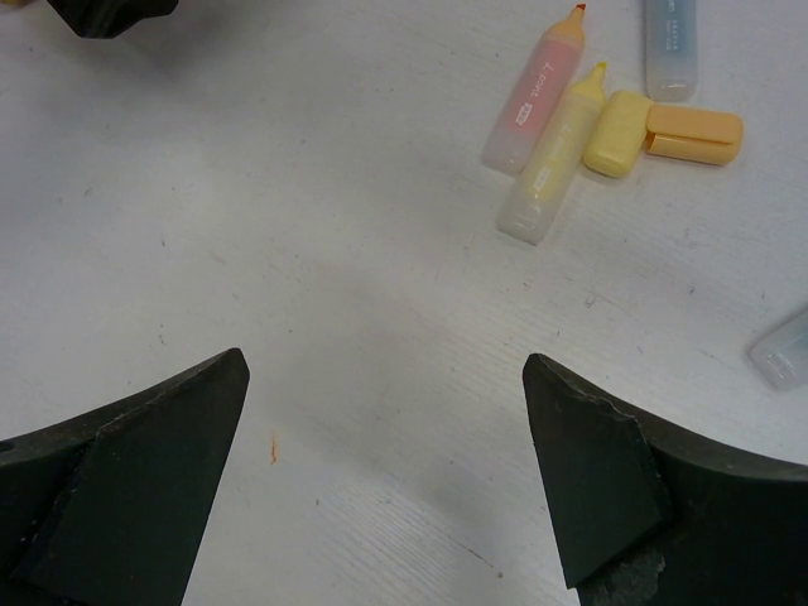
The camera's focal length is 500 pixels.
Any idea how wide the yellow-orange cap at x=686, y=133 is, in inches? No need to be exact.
1in
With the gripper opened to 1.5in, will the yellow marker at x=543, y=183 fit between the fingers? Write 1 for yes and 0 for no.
1
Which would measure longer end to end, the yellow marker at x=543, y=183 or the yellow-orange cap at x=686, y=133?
the yellow marker
